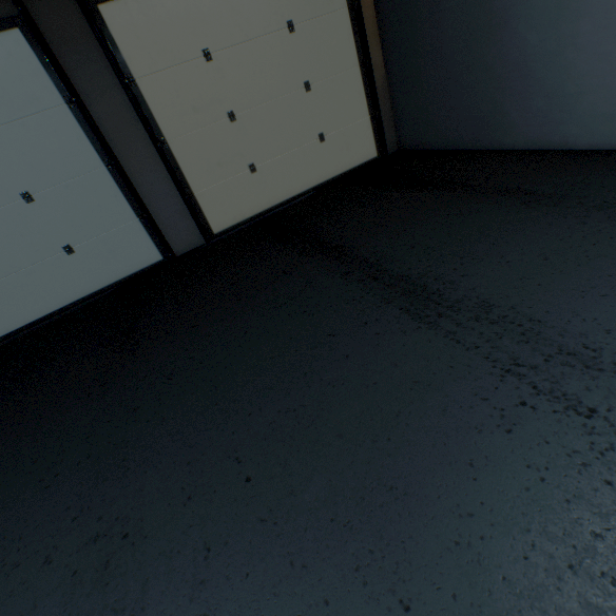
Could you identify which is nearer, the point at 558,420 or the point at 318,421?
the point at 558,420

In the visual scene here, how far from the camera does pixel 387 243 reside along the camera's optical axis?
2382mm

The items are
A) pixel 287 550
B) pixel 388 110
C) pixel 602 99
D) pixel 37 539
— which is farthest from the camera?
pixel 388 110

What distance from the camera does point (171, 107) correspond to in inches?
124

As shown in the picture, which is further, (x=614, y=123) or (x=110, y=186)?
(x=110, y=186)

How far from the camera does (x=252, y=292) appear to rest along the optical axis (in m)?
2.44

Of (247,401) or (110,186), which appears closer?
(247,401)

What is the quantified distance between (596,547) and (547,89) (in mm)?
3119

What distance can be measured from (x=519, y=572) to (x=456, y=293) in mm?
1167

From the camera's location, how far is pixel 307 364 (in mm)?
1636

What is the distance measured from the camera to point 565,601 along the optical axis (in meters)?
0.74

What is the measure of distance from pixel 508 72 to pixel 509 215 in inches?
60.7

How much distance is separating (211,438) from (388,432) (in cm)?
76

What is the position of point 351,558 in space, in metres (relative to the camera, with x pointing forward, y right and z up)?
(0.94, 0.12, -0.70)

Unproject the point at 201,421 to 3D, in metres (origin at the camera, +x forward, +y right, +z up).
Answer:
(1.56, -0.49, -0.52)

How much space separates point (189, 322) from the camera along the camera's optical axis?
93.9 inches

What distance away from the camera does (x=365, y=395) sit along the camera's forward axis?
1374mm

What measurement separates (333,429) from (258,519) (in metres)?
0.39

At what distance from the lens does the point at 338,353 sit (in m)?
1.63

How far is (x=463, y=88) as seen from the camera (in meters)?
3.18

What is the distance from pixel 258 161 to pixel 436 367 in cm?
313

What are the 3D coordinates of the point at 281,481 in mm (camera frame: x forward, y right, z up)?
(1192, -94, -611)

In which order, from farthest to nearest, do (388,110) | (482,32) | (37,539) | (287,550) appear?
(388,110) → (482,32) → (37,539) → (287,550)
